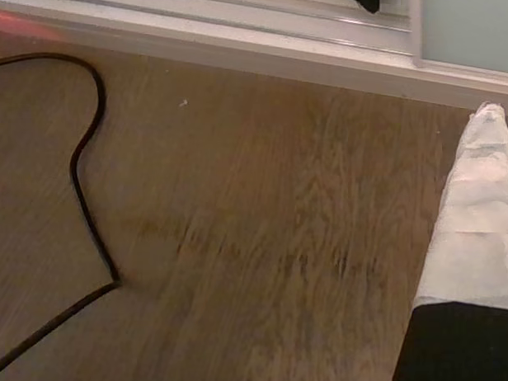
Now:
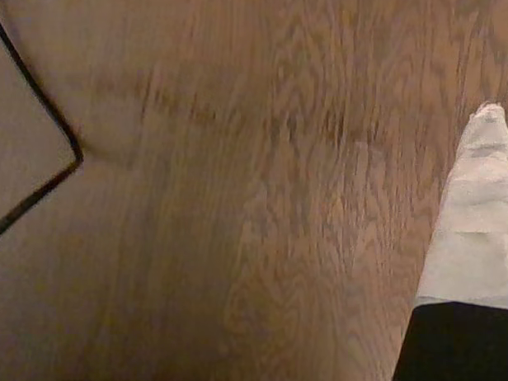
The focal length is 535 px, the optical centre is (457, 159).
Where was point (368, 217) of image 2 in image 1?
[364, 340]
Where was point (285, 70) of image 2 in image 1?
[302, 216]
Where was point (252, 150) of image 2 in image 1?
[268, 281]
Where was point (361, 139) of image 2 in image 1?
[361, 272]
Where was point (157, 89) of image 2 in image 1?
[194, 231]
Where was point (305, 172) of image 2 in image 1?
[312, 300]
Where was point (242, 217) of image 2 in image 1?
[252, 341]
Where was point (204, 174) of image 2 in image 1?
[223, 302]
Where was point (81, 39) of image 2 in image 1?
[138, 192]
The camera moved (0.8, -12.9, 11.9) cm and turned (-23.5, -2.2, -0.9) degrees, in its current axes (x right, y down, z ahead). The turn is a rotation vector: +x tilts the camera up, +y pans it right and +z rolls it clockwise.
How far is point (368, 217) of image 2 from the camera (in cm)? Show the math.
Match in image 1: (364, 340)
Lens distortion: small
Without the rotation = (364, 340) rotated by (23.5, 2.2, 0.9) degrees = (388, 112)
Disparity in y = 112 - 217 = -105 px
Pixels from centre = 112 - 159 = -47 px
Depth = (focal length * move down - pixels from centre * move ahead) / disparity = (535 * (-12.9) - (-47) * 11.9) / (-105) = (-6901.5 - (-559.3)) / (-105) = -6342.2 / (-105) = 60.4 cm
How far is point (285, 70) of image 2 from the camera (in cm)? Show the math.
Match in image 1: (302, 216)
Lens distortion: small
Without the rotation = (302, 216) rotated by (23.5, 2.2, 0.9) degrees = (319, -11)
Disparity in y = -11 - 70 = -81 px
Pixels from centre = -11 - 159 = -170 px
Depth = (focal length * move down - pixels from centre * move ahead) / disparity = (535 * (-12.9) - (-170) * 11.9) / (-81) = (-6901.5 - (-2023)) / (-81) = -4878.5 / (-81) = 60.2 cm
